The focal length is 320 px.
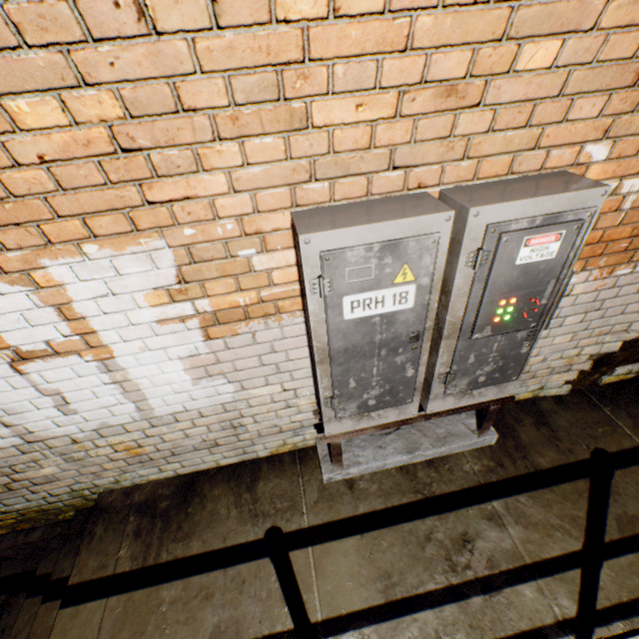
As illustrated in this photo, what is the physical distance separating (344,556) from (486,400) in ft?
4.36

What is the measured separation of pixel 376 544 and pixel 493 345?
1.44 m

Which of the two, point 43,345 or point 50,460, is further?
point 50,460

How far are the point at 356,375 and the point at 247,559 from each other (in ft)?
4.72

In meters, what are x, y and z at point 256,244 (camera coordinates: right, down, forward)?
(-0.27, -0.33, 1.38)

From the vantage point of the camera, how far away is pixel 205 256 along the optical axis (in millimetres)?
1375

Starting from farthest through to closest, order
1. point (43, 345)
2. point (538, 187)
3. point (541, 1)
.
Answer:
point (43, 345)
point (538, 187)
point (541, 1)

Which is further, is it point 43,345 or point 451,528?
point 451,528

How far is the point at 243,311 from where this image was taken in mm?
1613

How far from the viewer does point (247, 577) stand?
1943mm

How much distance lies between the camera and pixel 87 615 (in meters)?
1.87

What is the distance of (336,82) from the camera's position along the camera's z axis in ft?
3.29

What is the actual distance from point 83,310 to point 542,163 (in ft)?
6.96

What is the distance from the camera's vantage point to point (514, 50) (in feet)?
3.38

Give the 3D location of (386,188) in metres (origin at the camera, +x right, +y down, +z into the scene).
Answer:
(0.28, -0.54, 1.32)

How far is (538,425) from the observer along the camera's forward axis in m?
2.54

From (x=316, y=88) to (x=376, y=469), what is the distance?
2325 mm

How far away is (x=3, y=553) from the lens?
98.6 inches

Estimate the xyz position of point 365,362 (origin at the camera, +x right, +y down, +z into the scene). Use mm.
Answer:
(230, 215, 1580)

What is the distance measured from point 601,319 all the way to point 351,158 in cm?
222

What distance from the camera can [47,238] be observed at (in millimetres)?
1194

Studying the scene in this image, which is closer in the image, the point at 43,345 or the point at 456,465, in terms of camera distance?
the point at 43,345

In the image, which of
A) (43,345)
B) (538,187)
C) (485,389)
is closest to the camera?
(538,187)
